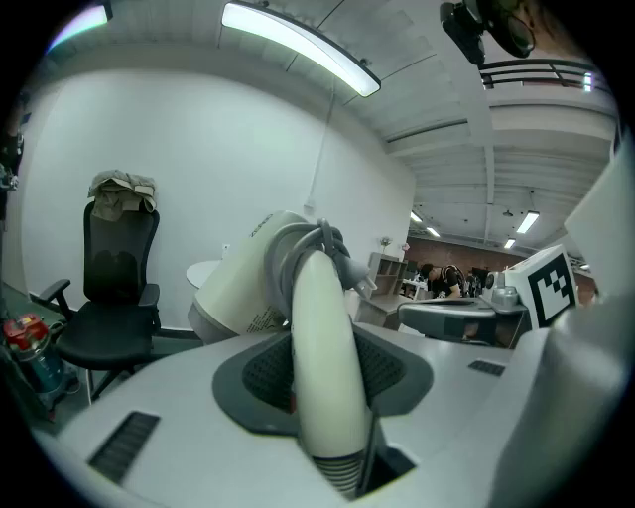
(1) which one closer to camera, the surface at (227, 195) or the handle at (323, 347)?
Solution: The handle at (323, 347).
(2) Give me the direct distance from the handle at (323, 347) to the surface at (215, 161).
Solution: 1.243 m.
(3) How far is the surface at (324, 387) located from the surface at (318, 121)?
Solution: 1.702 m.
